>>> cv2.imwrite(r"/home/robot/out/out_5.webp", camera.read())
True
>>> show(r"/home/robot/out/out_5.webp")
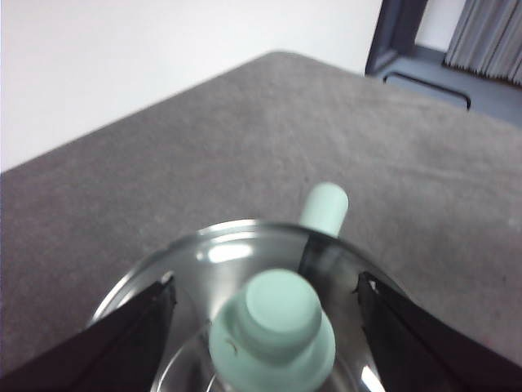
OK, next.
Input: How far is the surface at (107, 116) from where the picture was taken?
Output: 21.1 inches from the camera.
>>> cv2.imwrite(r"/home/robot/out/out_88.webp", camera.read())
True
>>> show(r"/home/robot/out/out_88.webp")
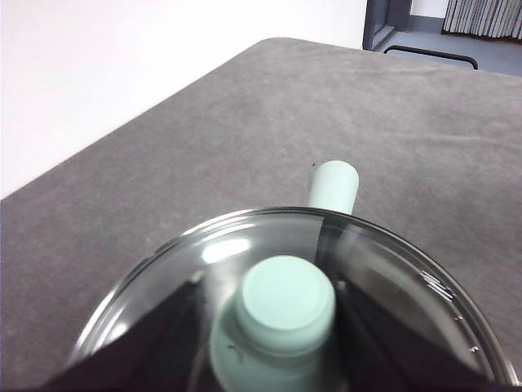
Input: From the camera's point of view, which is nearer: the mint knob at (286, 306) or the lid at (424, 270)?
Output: The mint knob, by the look of it.
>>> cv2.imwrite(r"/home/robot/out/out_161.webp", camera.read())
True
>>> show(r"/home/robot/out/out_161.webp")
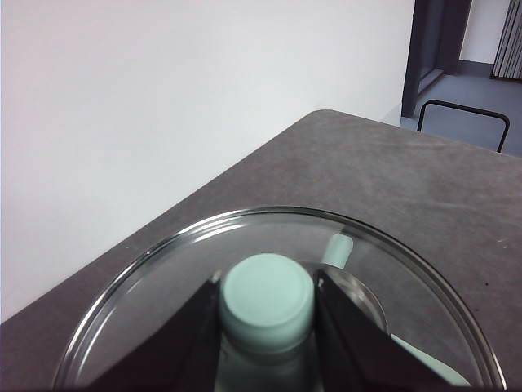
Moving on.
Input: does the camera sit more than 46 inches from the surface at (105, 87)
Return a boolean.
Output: false
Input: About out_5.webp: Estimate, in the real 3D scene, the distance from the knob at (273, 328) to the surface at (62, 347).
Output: Straight line: 2.7 inches.
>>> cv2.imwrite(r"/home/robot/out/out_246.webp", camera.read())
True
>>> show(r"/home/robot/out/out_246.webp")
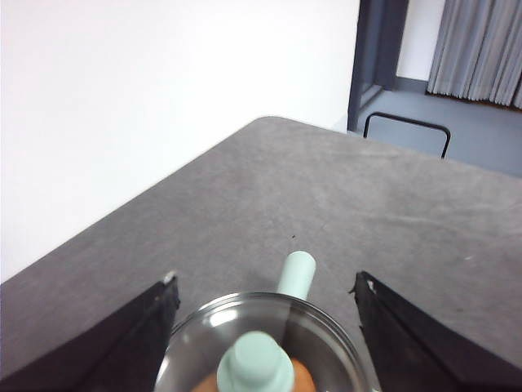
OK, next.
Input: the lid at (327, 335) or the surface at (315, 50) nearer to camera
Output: The lid at (327, 335), I think.
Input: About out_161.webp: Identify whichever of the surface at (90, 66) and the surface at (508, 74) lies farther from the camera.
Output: The surface at (508, 74) is more distant.
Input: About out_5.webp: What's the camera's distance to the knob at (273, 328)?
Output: The depth is 5.1 inches.
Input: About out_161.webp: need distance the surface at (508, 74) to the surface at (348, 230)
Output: 135.7 inches or so.
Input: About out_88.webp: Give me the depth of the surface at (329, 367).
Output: About 4.2 inches.
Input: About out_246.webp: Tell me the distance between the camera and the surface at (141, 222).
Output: Depth: 23.8 inches.
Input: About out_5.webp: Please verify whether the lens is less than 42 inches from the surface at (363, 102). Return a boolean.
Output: true
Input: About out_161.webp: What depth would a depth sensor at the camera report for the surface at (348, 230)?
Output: Depth: 7.0 inches.
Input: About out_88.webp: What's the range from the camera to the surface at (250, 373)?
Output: I'd say 4.2 inches.
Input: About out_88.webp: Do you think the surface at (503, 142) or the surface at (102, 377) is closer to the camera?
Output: The nearer one is the surface at (102, 377).
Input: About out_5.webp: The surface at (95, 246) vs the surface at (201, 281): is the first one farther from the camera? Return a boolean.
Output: true
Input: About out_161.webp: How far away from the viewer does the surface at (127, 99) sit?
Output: The camera is 23.1 inches from the surface at (127, 99).
